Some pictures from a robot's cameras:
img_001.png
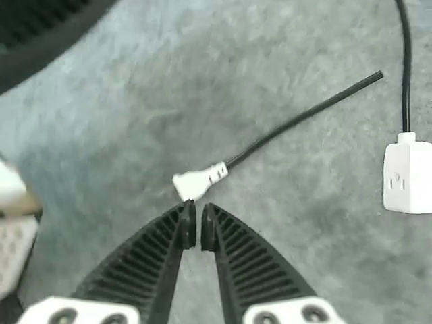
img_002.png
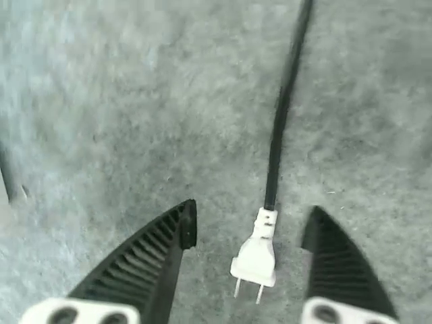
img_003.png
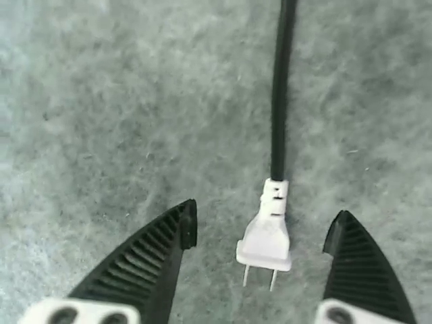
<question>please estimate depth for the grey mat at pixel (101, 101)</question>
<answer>Roughly 135 mm</answer>
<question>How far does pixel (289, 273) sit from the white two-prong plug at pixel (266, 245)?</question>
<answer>Roughly 25 mm</answer>
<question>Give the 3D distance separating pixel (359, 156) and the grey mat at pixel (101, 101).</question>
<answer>Roughly 112 mm</answer>
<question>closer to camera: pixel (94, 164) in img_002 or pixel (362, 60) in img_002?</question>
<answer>Pixel (362, 60) in img_002</answer>
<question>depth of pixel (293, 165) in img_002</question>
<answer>Roughly 154 mm</answer>
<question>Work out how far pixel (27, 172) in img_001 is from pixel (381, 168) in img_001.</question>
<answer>Roughly 262 mm</answer>
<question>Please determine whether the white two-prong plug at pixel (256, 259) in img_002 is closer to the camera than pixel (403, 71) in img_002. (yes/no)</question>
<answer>No</answer>
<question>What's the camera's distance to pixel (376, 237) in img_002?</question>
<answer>Roughly 151 mm</answer>
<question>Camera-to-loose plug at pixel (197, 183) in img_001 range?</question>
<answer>Roughly 217 mm</answer>
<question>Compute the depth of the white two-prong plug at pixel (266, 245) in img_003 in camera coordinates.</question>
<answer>Roughly 129 mm</answer>
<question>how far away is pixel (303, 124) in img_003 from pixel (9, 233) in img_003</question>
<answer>Roughly 165 mm</answer>
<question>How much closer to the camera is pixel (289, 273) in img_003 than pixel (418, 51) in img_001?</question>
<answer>94 mm</answer>
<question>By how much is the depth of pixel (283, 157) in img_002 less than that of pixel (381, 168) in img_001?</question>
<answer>79 mm</answer>
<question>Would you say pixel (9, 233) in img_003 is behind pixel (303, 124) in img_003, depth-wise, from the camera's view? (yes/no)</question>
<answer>Yes</answer>
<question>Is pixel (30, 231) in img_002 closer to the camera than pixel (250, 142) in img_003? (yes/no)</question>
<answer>No</answer>
